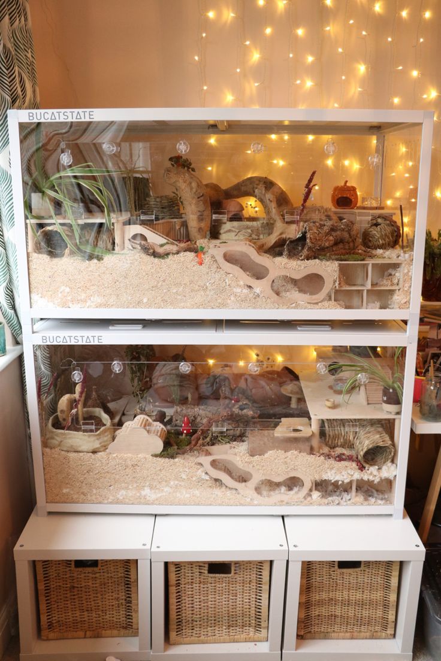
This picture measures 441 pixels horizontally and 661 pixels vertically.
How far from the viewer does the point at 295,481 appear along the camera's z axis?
6.07 ft

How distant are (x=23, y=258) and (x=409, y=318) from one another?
1.18 m

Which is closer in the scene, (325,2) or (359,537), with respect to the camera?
(359,537)

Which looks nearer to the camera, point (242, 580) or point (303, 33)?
point (242, 580)

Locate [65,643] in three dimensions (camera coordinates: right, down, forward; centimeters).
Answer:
(-49, 100, 180)

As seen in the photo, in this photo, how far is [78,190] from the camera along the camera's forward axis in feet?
5.46

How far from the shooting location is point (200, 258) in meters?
1.67

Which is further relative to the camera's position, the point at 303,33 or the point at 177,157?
the point at 303,33

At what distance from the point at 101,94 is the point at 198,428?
4.33ft

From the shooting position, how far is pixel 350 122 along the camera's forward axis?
1.59 meters

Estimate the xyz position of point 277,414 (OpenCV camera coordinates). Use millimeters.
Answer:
(183, 270, 1828)

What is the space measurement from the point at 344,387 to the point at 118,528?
2.80 feet

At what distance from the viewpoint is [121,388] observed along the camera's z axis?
182 centimetres

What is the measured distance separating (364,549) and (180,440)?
66cm

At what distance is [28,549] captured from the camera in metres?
1.72

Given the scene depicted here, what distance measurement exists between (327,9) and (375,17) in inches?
7.1

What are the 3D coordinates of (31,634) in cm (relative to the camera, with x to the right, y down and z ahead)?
(-59, 95, 176)

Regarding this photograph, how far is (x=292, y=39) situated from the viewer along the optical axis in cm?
212

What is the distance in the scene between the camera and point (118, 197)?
1656 mm

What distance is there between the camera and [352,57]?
84.3 inches

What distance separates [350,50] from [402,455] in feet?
4.90
